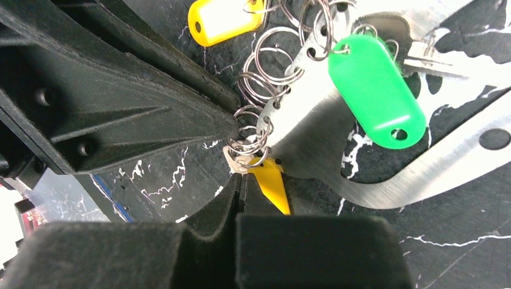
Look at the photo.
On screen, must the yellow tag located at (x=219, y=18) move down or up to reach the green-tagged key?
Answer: down
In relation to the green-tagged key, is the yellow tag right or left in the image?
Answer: left
